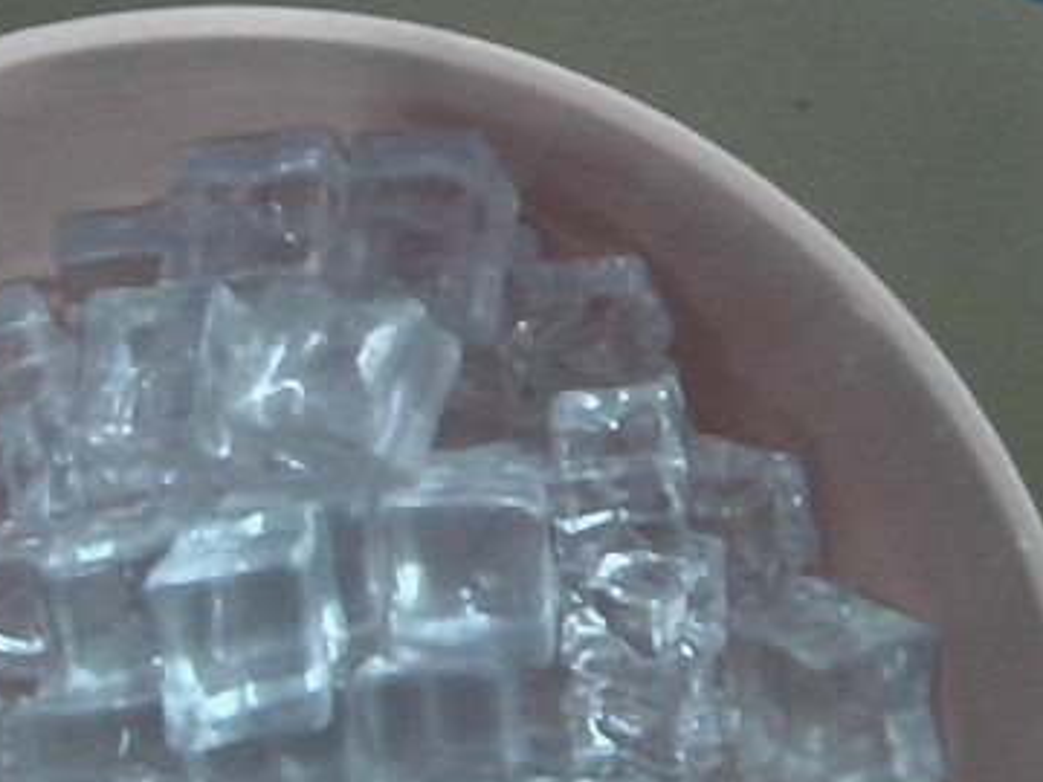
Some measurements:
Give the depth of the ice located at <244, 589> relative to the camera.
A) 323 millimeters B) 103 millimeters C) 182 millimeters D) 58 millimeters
C) 182 millimeters

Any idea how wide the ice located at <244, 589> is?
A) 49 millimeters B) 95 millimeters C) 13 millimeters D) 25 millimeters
D) 25 millimeters

